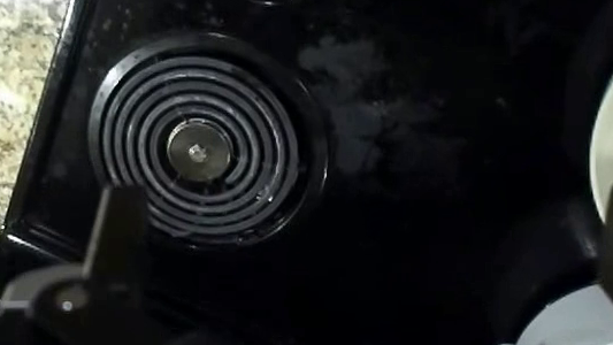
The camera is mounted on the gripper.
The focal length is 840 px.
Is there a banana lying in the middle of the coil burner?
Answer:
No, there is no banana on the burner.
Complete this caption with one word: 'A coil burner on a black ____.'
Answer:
Stove
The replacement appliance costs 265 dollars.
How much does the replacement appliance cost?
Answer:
The replacement appliance costs 265 dollars.
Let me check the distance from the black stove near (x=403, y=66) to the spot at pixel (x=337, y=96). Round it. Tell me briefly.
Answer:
Estimated: 0.06 metres.
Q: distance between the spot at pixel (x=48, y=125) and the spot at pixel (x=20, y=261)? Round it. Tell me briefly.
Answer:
0.14 metres or so.
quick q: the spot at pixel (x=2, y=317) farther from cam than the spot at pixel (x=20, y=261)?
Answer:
no
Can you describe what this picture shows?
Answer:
It shows a black stovetop with a spiral coil burner, a speckled countertop at the left edge, pale objects partly visible at the right, and a dark gripper part at the lower left.
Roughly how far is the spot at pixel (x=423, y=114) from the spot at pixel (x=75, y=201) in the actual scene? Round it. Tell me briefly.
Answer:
Looks like 0.36 metres.
